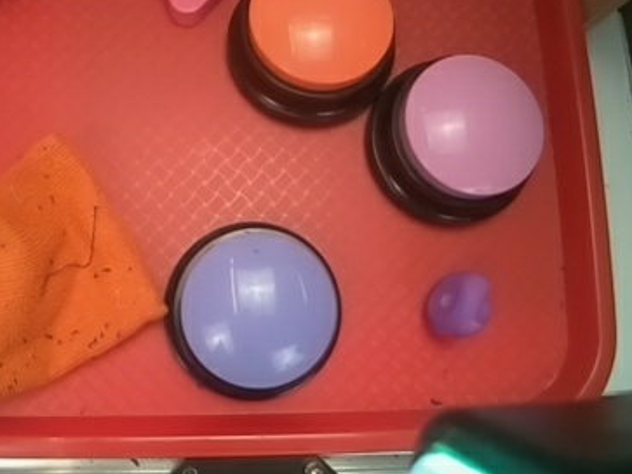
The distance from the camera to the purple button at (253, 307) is 25.7 centimeters.
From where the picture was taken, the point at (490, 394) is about 30.5 centimeters away.
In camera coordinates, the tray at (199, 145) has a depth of 29.7 centimeters.
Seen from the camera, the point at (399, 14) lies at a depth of 33.6 centimeters.
